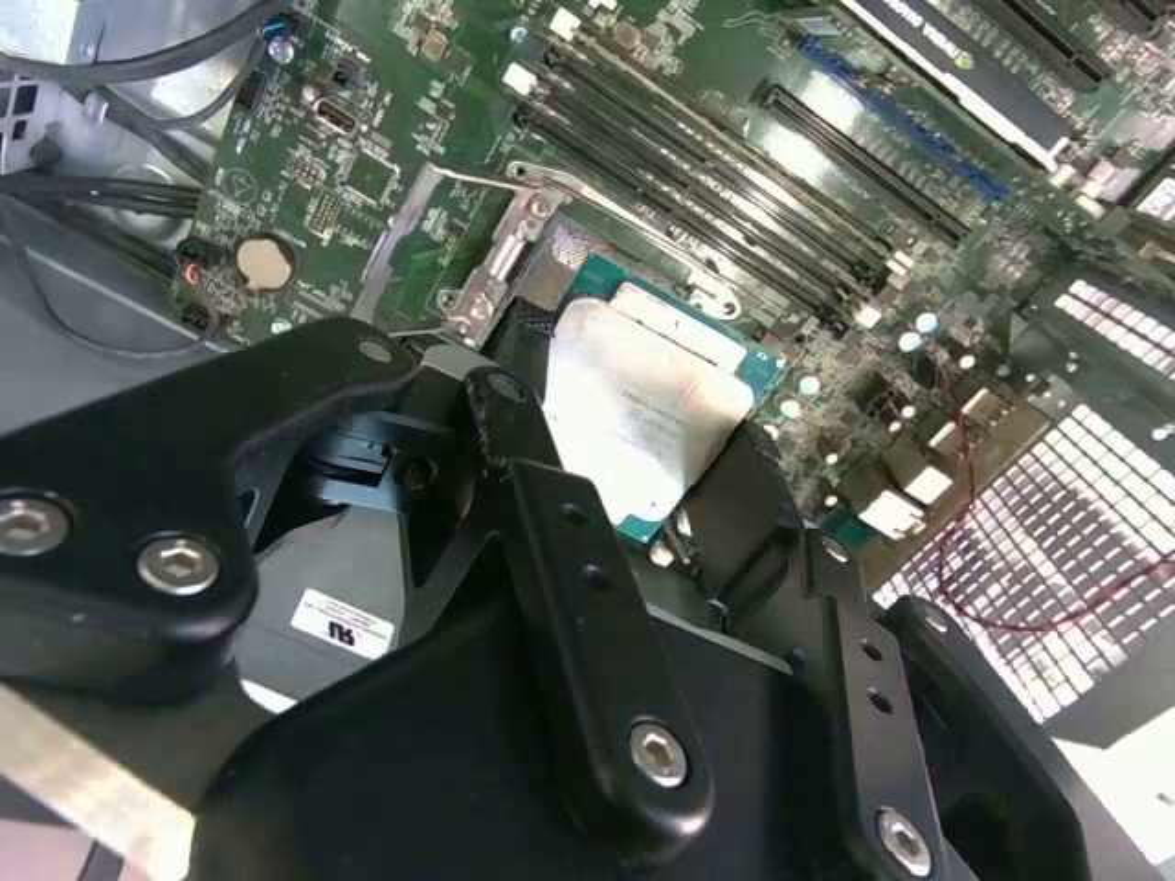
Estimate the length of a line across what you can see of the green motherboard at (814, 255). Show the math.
Physical span ≈ 30.1 cm
Edge pixels: (230, 255), (1137, 255)
Span in the image = 1137 - 230 = 907 px
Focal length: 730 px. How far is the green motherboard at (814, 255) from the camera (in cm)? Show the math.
Depth = focal length * physical span / span in the image = 730 * 30.1 / 907 = 24.2 cm
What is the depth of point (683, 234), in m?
0.271
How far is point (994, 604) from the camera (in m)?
0.254
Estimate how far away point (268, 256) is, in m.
0.273
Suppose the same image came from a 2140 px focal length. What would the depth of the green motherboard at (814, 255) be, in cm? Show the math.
Depth = focal length * physical span / span in the image = 2140 * 30.1 / 907 = 71.0 cm
